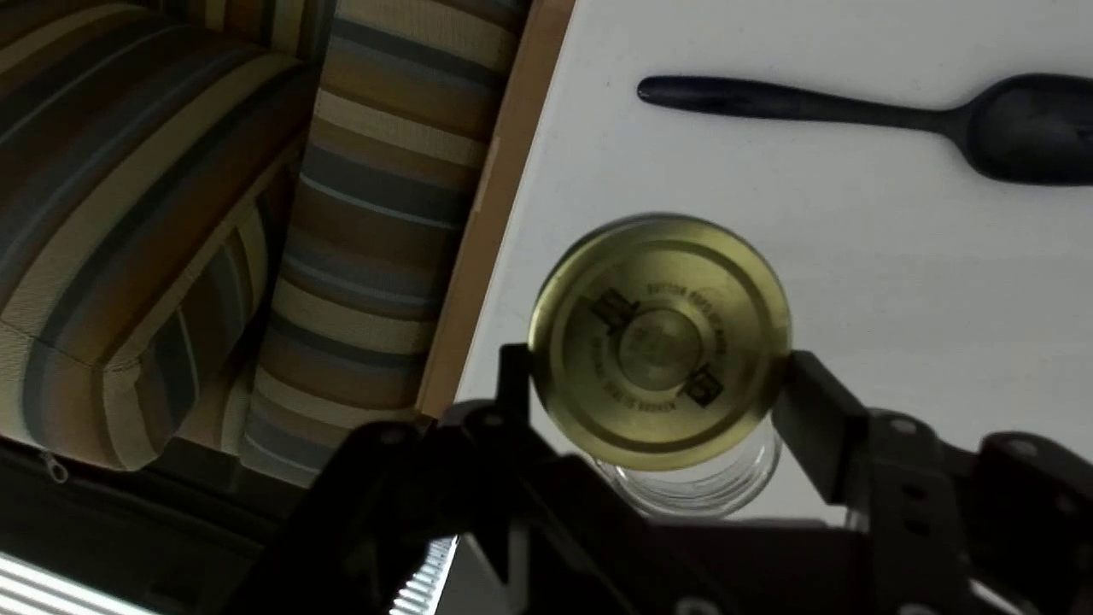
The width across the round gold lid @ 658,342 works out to 0.06 metres.
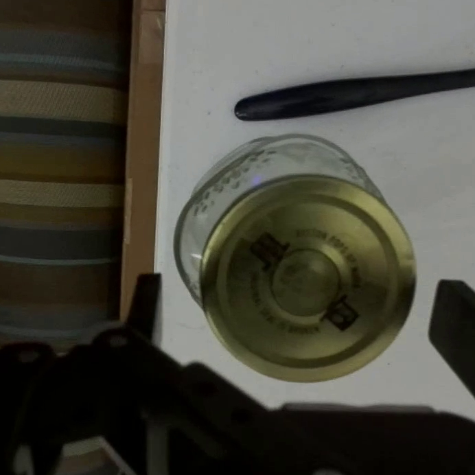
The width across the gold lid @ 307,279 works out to 0.07 metres.
